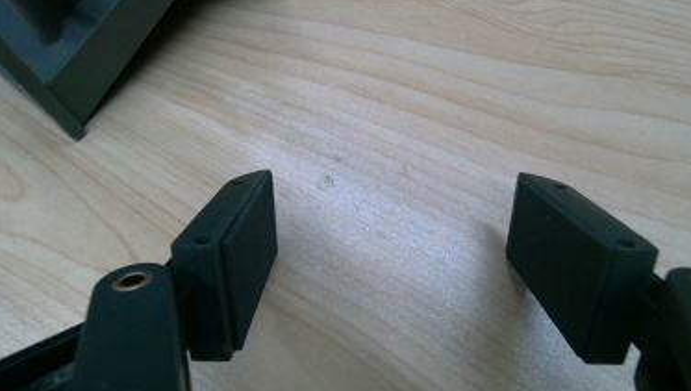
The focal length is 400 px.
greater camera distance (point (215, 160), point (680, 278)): Point (215, 160)
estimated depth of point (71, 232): 11.2 cm
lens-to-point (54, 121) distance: 11.8 cm
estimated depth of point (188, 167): 12.1 cm
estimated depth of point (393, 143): 12.3 cm
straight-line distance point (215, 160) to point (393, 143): 5.4 cm
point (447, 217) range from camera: 11.2 cm
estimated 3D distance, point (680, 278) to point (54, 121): 15.1 cm
